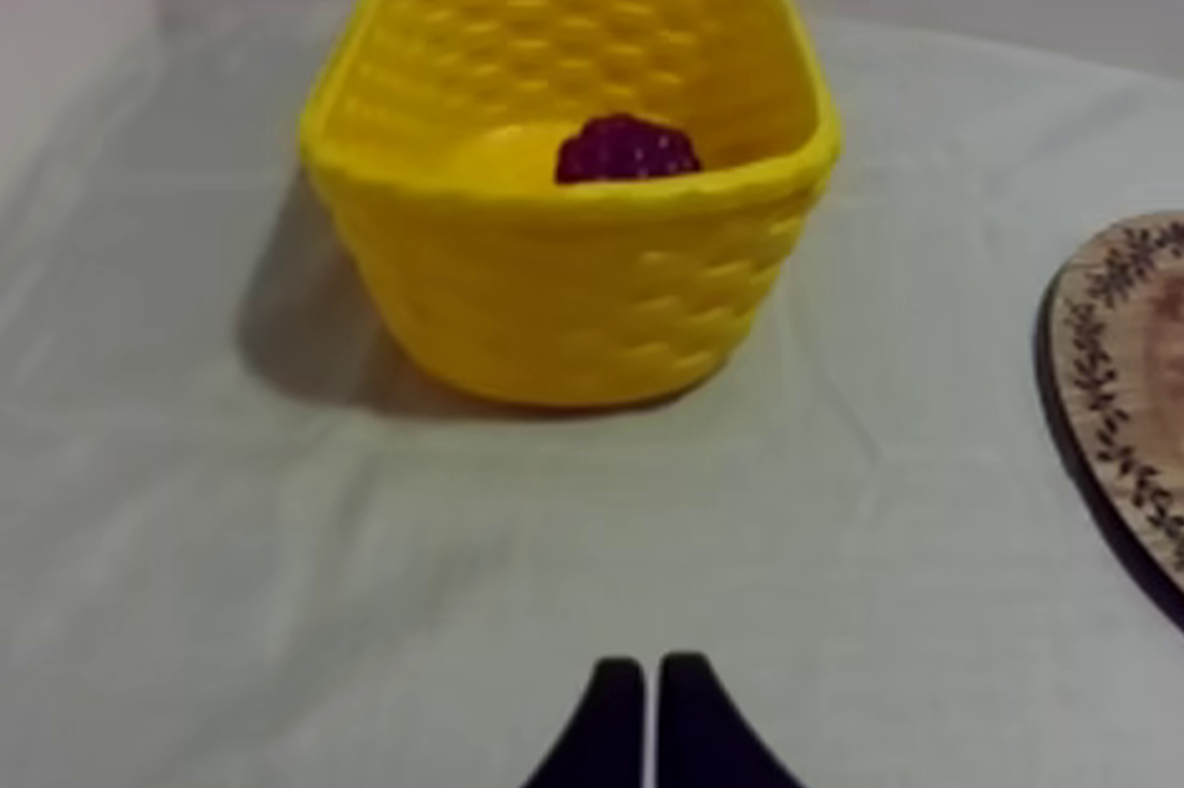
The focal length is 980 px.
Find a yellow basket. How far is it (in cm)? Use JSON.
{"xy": [538, 304], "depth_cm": 32.3}
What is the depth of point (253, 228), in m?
0.469
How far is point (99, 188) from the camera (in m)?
0.499
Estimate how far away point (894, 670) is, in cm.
31.0
